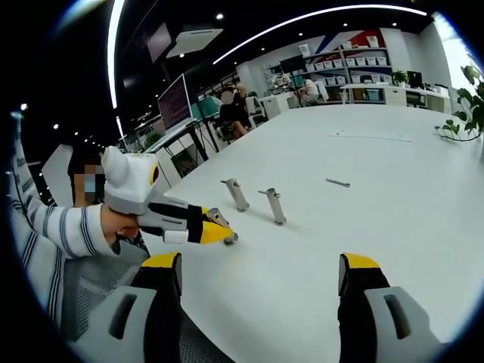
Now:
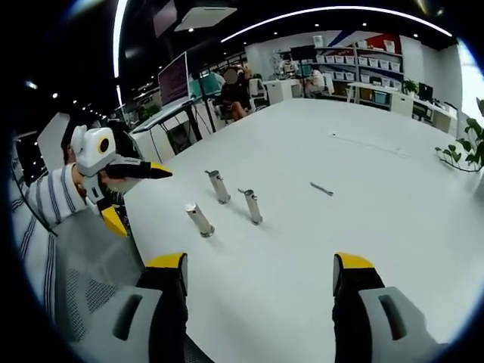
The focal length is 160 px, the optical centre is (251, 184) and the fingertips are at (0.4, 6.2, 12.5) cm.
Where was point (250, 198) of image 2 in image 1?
[273, 197]
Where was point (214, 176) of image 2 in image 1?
[231, 183]
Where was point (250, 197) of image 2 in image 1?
[273, 195]
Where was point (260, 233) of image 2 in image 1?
[284, 233]
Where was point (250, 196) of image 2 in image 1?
[272, 194]
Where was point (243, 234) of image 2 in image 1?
[267, 236]
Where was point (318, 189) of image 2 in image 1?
[334, 183]
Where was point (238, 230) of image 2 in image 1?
[262, 233]
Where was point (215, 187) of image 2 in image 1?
[233, 196]
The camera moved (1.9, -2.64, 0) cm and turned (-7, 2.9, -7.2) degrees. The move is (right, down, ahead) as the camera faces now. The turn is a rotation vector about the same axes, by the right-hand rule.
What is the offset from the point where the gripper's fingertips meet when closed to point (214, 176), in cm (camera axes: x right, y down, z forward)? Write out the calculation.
In image 1: (231, 183)
Lens distortion: small
Without the rotation = (231, 183) rotated by (7, -2.9, 7.2) degrees = (224, 160)
Parallax in y = 160 - 176 = -16 px
Pixels from centre = 160 - 184 = -24 px
Depth = (focal length * move down - pixels from centre * move ahead) / parallax = (160 * (-2.64) - (-24) * 0) / (-16) = (-422.4 - 0) / (-16) = -422.4 / (-16) = 26.4 cm
Right of the camera: about -6.3 cm
Down from the camera: about -1.3 cm
Offset = (right, down, depth) - fingertips = (-6.3, -1.3, 26.4) - (0.4, 6.2, 12.5) = (-6.7, -7.5, 13.9) cm
Between the fingers? no
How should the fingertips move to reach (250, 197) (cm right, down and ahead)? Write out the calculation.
In image 1: (273, 195)
Lens distortion: small
Without the rotation = (273, 195) rotated by (7, -2.9, 7.2) degrees = (264, 178)
Parallax in y = 178 - 197 = -19 px
Pixels from centre = 178 - 184 = -6 px
Depth = (focal length * move down - pixels from centre * move ahead) / parallax = (160 * (-2.64) - (-6) * 0) / (-19) = (-422.4 - 0) / (-19) = -422.4 / (-19) = 22.2 cm
Right of the camera = (x - centre x) * depth / focal length = (250 - 251) * 22.2 / 160 = -0.1 cm
Down from the camera = (y - centre y) * depth / focal length = (197 - 184) * 22.2 / 160 = 1.8 cm
Offset = (right, down, depth) - fingertips = (-0.1, 1.8, 22.2) - (0.4, 6.2, 12.5) = (-0.5, -4.4, 9.7) cm
Between the fingers? no
